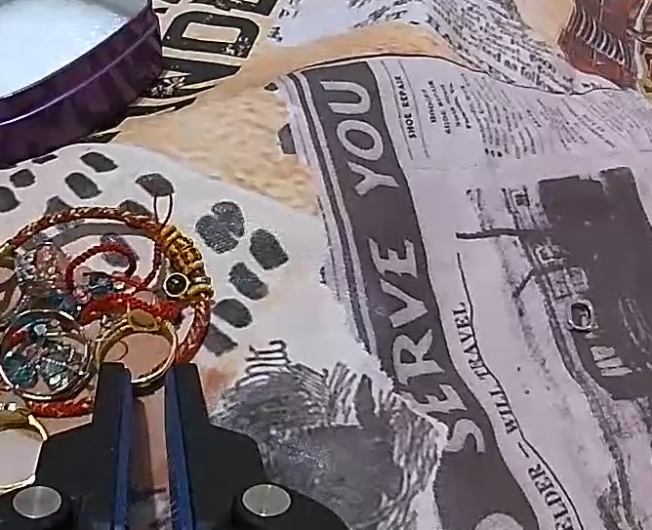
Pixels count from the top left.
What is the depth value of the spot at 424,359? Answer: Its depth is about 15.5 centimeters.
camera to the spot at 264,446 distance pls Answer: Roughly 12.0 centimeters.
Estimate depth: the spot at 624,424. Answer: Depth: 15.5 centimeters.
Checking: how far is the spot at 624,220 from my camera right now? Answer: The depth is 20.8 centimeters.
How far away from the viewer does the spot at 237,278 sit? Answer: Maybe 15.1 centimeters.
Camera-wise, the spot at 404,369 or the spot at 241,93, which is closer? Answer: Looks like the spot at 404,369.
